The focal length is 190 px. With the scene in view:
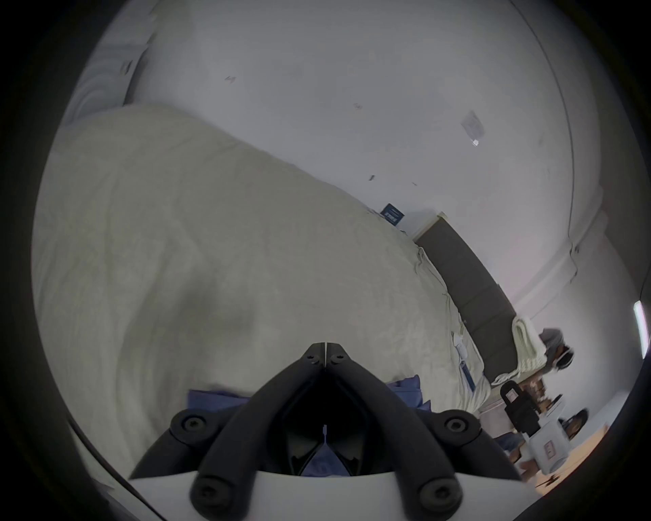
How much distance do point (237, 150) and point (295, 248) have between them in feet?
1.783

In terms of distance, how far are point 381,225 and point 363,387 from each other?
1065mm

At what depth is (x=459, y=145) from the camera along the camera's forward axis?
92.2 cm

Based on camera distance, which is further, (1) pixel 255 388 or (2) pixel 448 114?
(2) pixel 448 114

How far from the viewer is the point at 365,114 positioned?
31.83 inches

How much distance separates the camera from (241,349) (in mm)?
226

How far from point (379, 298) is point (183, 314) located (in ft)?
1.548

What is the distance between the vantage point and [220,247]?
0.307m

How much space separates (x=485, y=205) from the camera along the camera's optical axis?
1266 millimetres

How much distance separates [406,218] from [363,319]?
1.113 metres

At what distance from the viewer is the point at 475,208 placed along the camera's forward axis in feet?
4.224

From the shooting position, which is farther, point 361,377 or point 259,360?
point 259,360

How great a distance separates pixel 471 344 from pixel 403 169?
3.480ft

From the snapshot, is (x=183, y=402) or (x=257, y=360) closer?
(x=183, y=402)

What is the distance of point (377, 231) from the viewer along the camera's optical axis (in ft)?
3.031

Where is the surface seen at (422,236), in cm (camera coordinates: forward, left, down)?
(129.6, -71.2, -18.5)

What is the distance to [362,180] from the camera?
1084 mm

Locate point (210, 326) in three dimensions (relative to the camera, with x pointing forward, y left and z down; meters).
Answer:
(0.217, 0.155, 0.086)

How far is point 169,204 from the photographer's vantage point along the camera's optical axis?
27.9 cm

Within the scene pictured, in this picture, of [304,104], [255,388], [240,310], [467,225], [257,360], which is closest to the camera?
[255,388]

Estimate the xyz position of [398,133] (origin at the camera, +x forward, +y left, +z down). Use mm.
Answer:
(889, -415, -726)

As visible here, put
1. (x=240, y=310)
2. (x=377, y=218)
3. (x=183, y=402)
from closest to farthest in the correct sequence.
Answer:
(x=183, y=402)
(x=240, y=310)
(x=377, y=218)

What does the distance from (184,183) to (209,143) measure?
0.334 meters
